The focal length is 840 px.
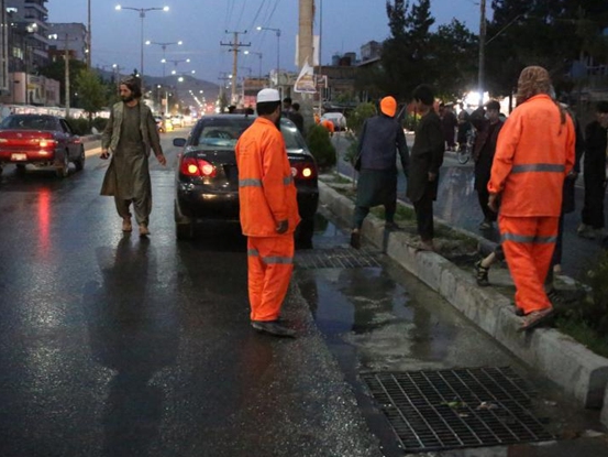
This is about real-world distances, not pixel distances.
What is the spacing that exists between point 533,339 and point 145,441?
259cm

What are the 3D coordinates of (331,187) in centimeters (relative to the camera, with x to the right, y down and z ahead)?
(51, -75, 1537)

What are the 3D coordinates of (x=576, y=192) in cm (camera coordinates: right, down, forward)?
(571, -76, 1737)

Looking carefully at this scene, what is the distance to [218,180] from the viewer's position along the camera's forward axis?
32.6 ft

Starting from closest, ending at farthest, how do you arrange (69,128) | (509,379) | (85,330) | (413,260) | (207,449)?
(207,449) < (509,379) < (85,330) < (413,260) < (69,128)

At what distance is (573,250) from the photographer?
9.65m

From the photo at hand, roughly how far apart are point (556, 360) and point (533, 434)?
0.83 m

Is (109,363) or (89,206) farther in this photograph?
(89,206)

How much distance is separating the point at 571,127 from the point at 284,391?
2.73 metres

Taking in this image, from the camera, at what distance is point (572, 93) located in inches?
1965

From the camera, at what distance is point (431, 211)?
8.36 m

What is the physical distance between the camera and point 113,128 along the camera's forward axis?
10698mm

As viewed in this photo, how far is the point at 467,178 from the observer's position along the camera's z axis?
811 inches

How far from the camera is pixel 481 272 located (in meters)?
6.71

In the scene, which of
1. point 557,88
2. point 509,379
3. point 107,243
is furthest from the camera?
point 557,88

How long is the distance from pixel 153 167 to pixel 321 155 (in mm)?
5294

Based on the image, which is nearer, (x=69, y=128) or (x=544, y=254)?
(x=544, y=254)

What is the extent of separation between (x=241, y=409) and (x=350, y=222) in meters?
7.87

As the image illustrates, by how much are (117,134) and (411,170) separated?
160 inches

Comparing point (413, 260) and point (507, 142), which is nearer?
point (507, 142)

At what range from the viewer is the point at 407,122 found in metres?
38.2

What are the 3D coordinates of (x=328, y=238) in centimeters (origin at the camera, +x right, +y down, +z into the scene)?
(32, 13, 1113)

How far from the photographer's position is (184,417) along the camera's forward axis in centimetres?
443
